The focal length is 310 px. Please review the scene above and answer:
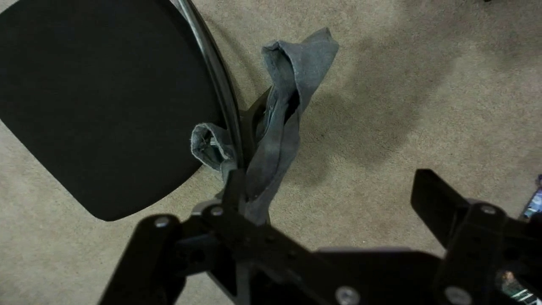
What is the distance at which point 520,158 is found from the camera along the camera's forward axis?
1076 mm

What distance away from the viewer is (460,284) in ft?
0.235

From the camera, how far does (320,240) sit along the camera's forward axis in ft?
4.247

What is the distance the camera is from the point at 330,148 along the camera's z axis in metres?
1.135

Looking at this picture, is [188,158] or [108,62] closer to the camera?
[108,62]

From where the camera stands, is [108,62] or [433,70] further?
[433,70]

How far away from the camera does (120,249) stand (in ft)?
4.552

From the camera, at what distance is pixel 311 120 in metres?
1.102

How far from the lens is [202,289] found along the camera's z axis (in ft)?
4.774

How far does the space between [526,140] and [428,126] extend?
32.9cm

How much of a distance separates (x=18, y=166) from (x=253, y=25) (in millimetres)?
1112

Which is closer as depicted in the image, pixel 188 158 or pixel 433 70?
pixel 188 158

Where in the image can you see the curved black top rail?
(218,80)

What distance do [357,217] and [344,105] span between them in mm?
464

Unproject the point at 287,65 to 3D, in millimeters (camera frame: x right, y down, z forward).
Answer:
(20, -119, 423)

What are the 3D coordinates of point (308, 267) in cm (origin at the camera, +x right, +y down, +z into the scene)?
(0.9, 2.9, 7.9)

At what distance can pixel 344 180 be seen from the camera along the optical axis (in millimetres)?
1179

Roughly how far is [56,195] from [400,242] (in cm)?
143.8
